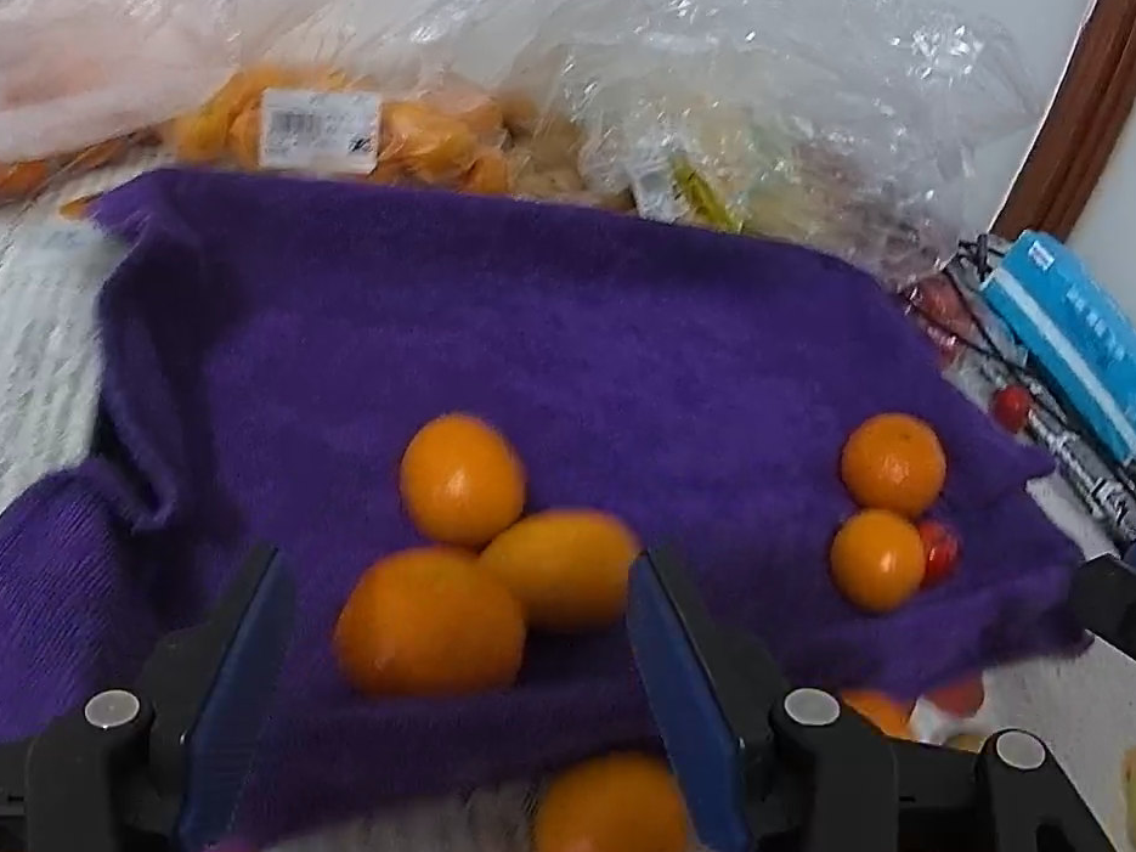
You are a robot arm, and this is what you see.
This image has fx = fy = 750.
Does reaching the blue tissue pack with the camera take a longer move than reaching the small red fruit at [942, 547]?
Yes.
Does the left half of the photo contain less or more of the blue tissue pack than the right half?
Less.
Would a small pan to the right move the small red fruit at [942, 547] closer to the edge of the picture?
No.
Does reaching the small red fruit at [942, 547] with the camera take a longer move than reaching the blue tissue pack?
No.
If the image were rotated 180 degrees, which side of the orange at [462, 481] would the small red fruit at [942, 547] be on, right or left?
Left.
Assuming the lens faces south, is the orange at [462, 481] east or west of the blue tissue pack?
East.
